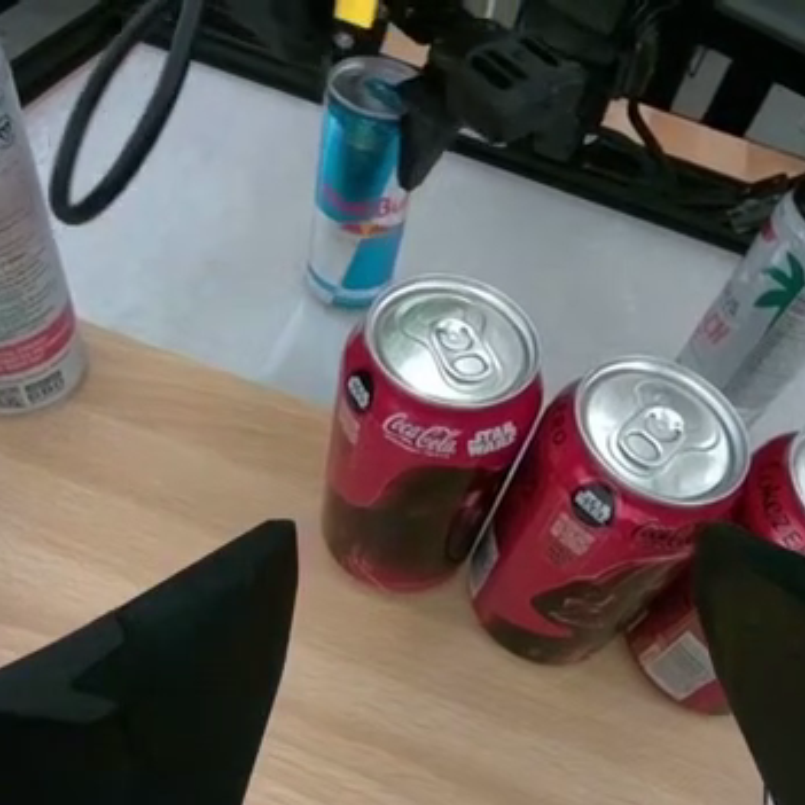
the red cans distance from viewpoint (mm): 214
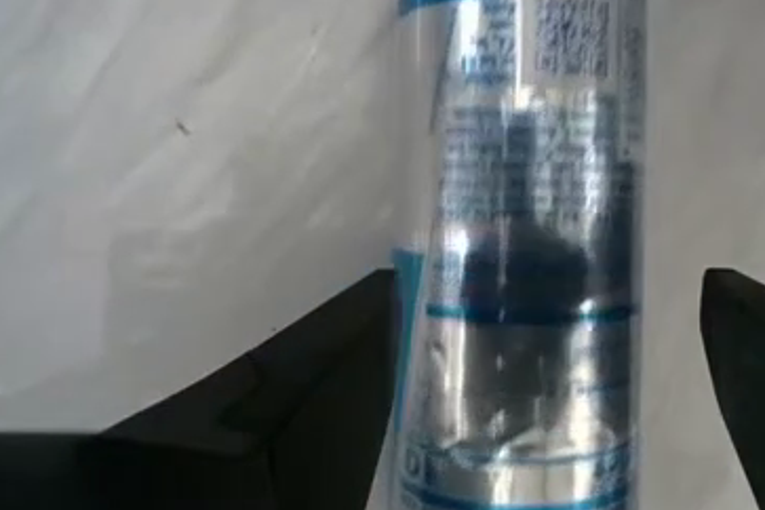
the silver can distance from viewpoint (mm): 116
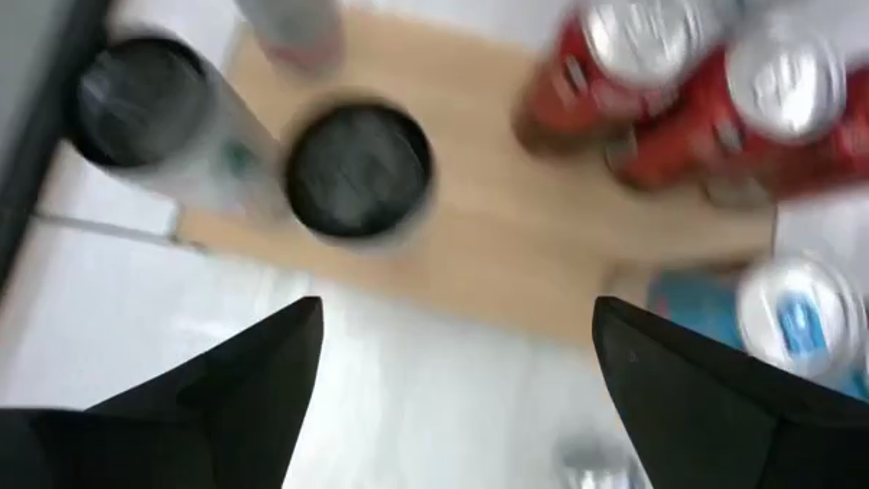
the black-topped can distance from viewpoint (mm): 172
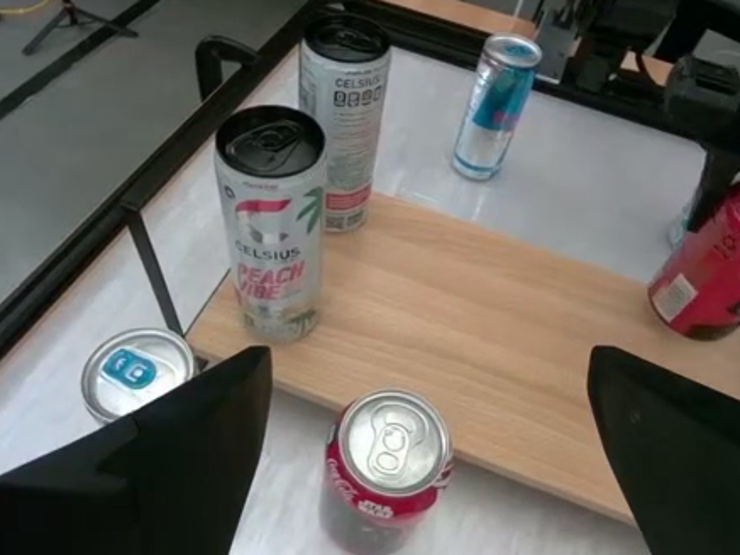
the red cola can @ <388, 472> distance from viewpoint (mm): 258
